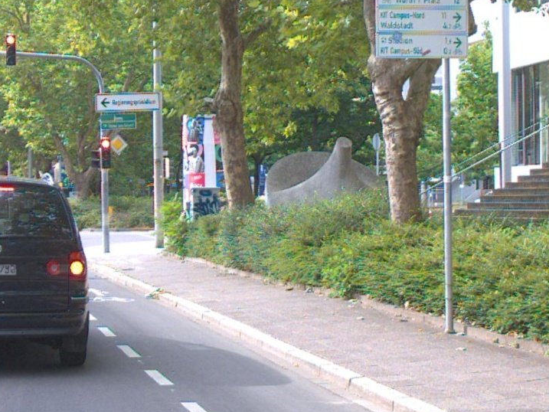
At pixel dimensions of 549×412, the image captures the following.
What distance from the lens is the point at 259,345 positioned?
13.6 metres

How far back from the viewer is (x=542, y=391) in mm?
9355

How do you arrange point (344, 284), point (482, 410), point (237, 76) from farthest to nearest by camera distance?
point (237, 76), point (344, 284), point (482, 410)

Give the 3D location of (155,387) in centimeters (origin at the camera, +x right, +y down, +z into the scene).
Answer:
(-99, 144, 1035)

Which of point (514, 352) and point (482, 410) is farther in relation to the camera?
point (514, 352)

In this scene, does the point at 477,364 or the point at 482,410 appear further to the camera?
the point at 477,364

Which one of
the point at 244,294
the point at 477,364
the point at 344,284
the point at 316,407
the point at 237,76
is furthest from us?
the point at 237,76

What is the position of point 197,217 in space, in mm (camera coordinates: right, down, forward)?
(-2014, 298, 32382)

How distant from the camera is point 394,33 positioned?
1289cm

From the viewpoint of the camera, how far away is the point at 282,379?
1099 cm

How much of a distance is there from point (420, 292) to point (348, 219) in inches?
186

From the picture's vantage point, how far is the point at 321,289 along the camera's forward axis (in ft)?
59.3

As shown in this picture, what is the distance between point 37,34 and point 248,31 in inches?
1210

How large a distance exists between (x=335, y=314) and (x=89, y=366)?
442 cm

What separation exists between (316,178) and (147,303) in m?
5.64

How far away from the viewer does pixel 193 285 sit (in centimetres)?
2122

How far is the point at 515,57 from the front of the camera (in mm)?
40798

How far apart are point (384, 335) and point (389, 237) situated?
3.22m

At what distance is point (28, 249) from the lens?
423 inches

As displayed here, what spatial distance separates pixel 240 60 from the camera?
26423 mm

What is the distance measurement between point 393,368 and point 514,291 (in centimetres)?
229

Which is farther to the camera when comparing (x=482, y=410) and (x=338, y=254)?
(x=338, y=254)

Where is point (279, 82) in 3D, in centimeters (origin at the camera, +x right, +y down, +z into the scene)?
(11, -265, 2782)
